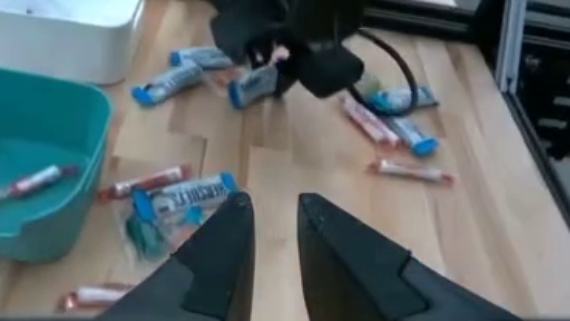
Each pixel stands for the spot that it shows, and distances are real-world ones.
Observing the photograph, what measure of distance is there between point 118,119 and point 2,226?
15.8 cm

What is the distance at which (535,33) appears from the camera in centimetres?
76.9

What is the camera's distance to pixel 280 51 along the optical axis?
0.523m

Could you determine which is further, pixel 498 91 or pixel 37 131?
pixel 498 91

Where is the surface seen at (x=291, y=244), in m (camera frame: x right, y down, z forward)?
(0.004, 0.071, 0.437)

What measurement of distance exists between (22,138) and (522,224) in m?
0.480

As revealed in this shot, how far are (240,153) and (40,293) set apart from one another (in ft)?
0.726

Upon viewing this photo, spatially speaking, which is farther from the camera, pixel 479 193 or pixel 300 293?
pixel 479 193

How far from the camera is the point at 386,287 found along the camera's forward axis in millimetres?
68

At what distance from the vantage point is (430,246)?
46.7cm

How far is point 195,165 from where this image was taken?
0.475m

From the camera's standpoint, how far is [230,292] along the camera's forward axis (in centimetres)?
6.5

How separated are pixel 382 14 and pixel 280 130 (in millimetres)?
299

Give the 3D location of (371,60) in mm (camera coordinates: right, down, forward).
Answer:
(111, -131, 663)

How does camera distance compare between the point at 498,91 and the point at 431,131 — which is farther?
the point at 498,91

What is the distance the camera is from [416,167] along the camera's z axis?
1.743 ft

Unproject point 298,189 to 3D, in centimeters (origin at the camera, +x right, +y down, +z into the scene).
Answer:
(1.2, 2.6, 48.3)

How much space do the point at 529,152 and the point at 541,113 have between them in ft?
0.876

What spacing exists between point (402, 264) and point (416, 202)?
44.1cm

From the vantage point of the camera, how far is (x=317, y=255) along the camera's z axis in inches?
3.59

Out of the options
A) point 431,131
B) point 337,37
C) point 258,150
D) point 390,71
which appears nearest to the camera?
point 337,37

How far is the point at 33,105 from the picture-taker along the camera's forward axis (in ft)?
1.360

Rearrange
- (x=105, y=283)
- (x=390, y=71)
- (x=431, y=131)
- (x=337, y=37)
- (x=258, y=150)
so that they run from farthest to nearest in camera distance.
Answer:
(x=390, y=71) > (x=431, y=131) > (x=258, y=150) > (x=337, y=37) > (x=105, y=283)
